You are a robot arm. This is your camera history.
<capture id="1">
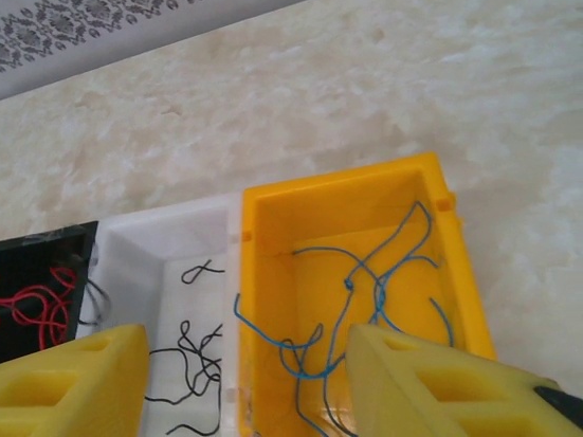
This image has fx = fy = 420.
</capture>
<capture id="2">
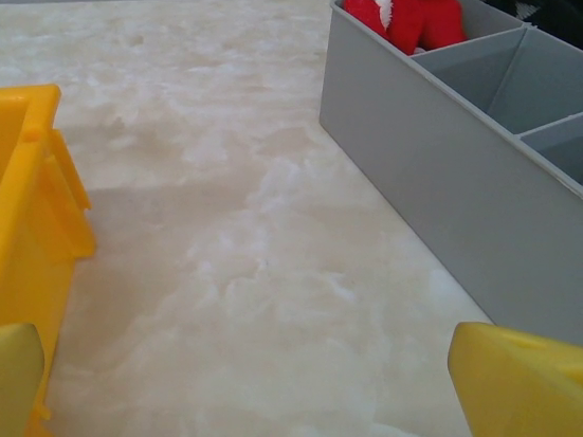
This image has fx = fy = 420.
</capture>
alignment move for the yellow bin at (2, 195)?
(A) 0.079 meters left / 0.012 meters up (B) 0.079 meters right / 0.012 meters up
(A) 0.079 meters left / 0.012 meters up
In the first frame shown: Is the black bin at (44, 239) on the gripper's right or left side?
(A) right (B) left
(B) left
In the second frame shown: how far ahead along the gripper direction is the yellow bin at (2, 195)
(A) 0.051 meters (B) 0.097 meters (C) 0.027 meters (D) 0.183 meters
(A) 0.051 meters
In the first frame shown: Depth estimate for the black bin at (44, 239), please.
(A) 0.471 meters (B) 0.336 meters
(B) 0.336 meters
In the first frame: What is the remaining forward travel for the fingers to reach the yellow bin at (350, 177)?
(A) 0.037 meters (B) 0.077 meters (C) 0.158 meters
(C) 0.158 meters
